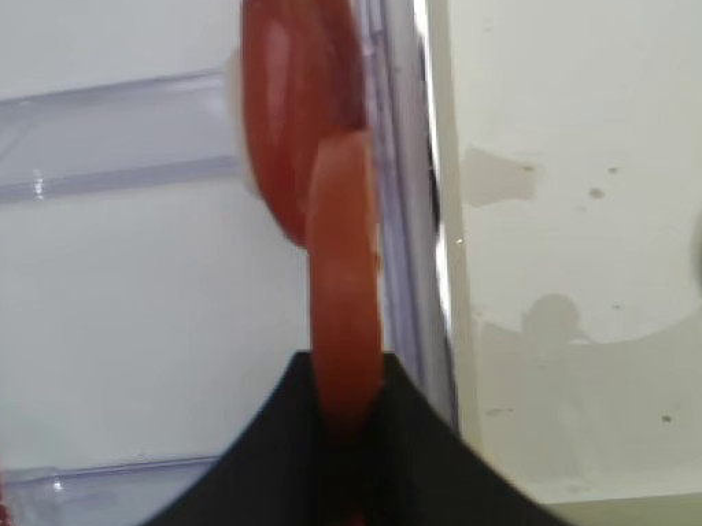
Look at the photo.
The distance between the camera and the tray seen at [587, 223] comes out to nine inches.
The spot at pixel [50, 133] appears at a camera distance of nine inches.
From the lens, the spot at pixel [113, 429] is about ten inches away.
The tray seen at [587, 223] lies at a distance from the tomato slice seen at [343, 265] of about six inches.
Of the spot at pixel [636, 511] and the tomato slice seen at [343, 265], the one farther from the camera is the spot at pixel [636, 511].
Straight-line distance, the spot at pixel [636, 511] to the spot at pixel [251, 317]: six inches.
